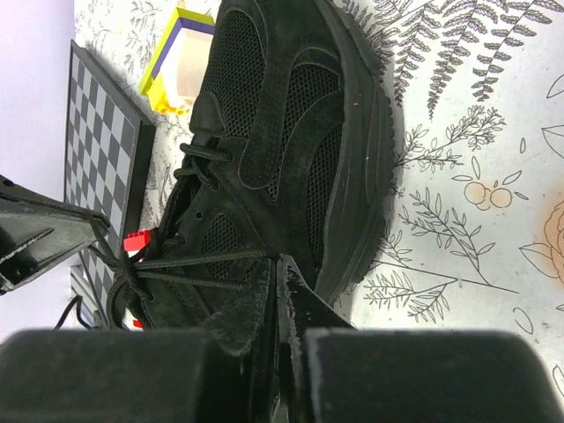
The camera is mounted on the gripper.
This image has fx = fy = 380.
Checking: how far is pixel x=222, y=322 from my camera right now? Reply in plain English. The camera sees pixel x=222, y=322 at a depth of 82 millimetres.
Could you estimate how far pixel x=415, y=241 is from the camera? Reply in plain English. Seen from the camera, pixel x=415, y=241 lies at a depth of 185 millimetres.
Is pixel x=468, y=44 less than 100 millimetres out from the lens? no
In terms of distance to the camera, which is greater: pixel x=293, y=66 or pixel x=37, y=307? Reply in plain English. From the camera's viewpoint, the farther of pixel x=293, y=66 and pixel x=37, y=307 is pixel x=37, y=307.
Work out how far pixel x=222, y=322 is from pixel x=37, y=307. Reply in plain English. The direct distance between pixel x=222, y=322 and pixel x=37, y=307 works out to 856 millimetres.
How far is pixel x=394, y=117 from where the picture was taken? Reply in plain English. From where the picture was taken, pixel x=394, y=117 is about 190 millimetres away.
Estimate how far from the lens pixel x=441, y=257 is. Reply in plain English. The estimated depth of pixel x=441, y=257 from the camera is 176 millimetres.
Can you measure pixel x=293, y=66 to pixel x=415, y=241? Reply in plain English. Pixel x=293, y=66 and pixel x=415, y=241 sit about 99 millimetres from each other.
